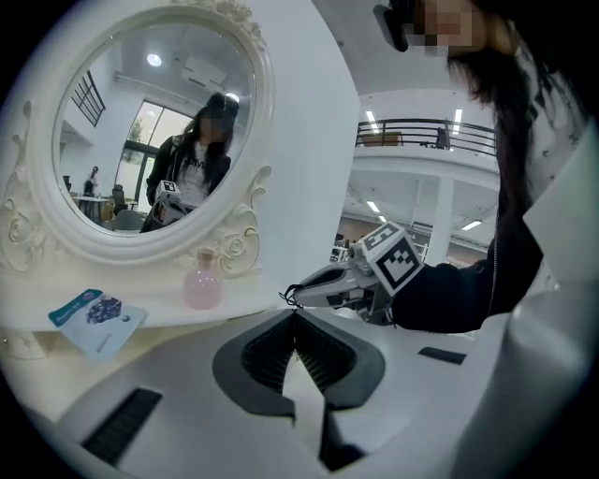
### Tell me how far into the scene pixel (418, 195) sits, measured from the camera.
2.59 m

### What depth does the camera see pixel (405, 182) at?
2.43 m

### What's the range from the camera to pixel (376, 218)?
4.14 m

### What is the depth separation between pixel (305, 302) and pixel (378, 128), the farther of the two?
2.14 m

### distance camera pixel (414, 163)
1.87 m

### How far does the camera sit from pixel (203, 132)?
0.24 m

